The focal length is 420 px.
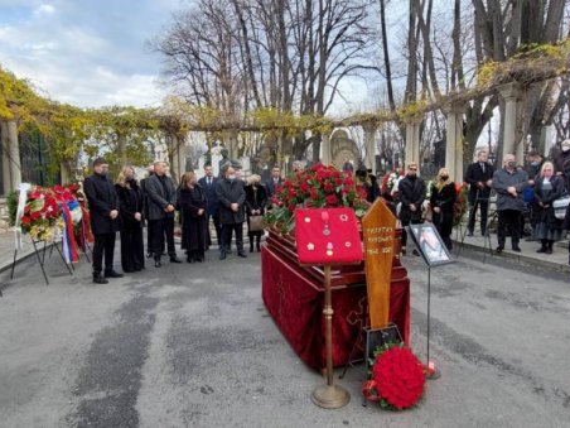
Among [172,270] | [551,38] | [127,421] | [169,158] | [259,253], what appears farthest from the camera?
[169,158]

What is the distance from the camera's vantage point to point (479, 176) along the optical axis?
893 centimetres

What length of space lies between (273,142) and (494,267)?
498 inches

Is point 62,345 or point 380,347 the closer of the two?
point 380,347

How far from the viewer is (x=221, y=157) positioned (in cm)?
1883

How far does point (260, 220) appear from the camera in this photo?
8.68 meters

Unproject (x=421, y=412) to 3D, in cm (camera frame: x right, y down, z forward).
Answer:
(90, 131, 276)

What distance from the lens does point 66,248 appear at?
7.17 metres

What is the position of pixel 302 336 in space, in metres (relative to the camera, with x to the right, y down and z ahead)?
(0.14, 1.01, 3.49)

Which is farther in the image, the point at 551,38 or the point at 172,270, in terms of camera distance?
the point at 551,38

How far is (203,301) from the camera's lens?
545cm

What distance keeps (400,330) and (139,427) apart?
2082 millimetres

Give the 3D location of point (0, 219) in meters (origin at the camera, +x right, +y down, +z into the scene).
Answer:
(-7.43, 0.13, 11.21)

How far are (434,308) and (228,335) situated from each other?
2.41 m

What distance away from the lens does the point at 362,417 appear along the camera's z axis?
2.73 metres

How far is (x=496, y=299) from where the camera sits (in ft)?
17.0

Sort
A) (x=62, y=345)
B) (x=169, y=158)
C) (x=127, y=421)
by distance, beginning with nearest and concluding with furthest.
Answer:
(x=127, y=421)
(x=62, y=345)
(x=169, y=158)

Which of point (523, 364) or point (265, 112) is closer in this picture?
point (523, 364)

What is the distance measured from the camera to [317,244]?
279 centimetres

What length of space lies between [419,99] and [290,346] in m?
10.7

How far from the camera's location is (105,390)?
10.4ft

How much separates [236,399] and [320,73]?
2152 cm

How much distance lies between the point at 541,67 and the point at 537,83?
0.69 metres
